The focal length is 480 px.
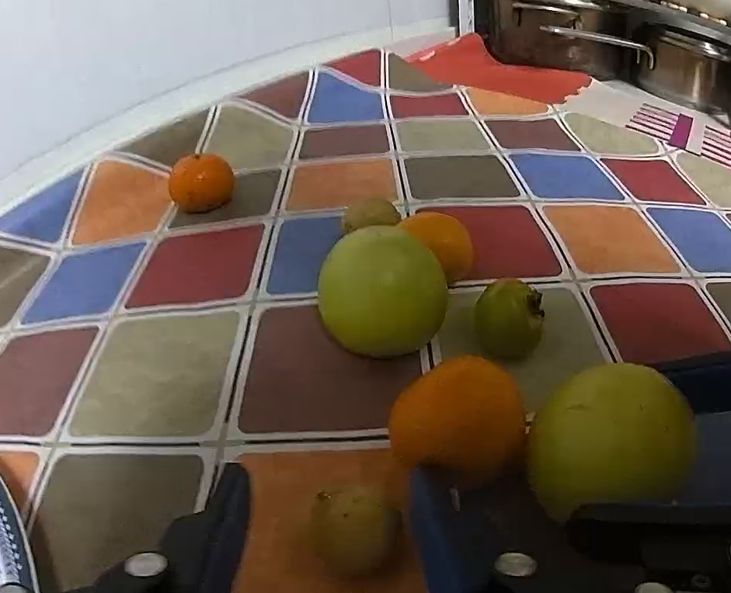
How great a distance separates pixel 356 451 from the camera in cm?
15.3

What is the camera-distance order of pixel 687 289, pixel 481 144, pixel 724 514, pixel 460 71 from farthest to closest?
pixel 460 71 → pixel 481 144 → pixel 687 289 → pixel 724 514

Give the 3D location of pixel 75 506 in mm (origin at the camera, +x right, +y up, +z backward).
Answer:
(-104, -74, -137)

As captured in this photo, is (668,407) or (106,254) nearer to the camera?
(668,407)

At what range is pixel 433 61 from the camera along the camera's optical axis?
21.04 inches

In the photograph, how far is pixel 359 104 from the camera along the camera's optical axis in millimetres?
424

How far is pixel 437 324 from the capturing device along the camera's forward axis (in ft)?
0.585

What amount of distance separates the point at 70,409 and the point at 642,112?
56.9cm

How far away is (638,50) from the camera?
1.608 ft

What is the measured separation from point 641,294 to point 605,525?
0.148 m

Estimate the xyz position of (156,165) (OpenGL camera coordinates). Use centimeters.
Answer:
(-15.0, 10.0, -31.8)

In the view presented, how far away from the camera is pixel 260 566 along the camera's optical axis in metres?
0.122

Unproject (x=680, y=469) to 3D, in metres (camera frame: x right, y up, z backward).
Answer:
(0.082, -0.041, -0.097)

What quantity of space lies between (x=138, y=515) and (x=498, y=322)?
5.66 inches

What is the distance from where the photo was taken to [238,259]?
0.804 feet

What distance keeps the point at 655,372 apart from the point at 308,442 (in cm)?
11.2

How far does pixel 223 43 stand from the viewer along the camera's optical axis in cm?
36.2

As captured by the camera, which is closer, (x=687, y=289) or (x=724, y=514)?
(x=724, y=514)

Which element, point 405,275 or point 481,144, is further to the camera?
point 481,144

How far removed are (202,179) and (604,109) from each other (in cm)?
40.3

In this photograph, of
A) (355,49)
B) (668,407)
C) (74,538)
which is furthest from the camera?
(355,49)

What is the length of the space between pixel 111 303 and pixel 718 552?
266 millimetres

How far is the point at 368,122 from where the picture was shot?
0.394 metres
